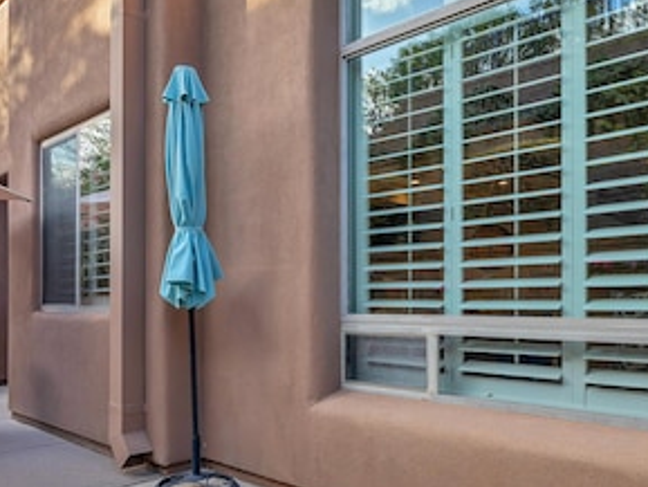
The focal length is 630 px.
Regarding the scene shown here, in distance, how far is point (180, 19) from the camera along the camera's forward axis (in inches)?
196

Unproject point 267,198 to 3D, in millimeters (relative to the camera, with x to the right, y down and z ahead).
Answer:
(-402, -296, 4392)

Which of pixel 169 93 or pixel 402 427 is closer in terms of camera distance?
pixel 402 427

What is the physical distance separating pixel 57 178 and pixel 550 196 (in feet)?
16.5

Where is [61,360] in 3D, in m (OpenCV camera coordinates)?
(-2.54, 1.13, 5.82)

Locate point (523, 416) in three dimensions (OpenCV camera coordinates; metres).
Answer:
(1.03, 0.91, 3.30)

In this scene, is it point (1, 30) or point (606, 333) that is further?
point (1, 30)

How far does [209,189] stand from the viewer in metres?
4.84

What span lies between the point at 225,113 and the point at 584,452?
3.32 meters

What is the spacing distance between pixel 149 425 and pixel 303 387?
1582 mm

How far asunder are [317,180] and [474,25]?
4.12ft

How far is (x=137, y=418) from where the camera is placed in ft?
15.9

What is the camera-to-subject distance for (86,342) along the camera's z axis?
5530mm

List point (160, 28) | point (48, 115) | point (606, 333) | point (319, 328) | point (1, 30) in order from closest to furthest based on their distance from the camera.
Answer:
point (606, 333) → point (319, 328) → point (160, 28) → point (48, 115) → point (1, 30)

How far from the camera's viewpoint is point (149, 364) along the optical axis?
4.89 metres

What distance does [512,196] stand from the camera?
3.52 metres

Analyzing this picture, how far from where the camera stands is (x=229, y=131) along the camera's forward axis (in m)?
4.73

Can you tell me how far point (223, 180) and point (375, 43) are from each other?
1.44 meters

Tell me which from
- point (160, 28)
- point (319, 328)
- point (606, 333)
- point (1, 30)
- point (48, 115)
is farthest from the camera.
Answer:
point (1, 30)

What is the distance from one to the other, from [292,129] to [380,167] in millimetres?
628

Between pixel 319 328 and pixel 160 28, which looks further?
pixel 160 28

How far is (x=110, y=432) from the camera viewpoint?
486cm

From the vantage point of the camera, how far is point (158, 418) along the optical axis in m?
4.72
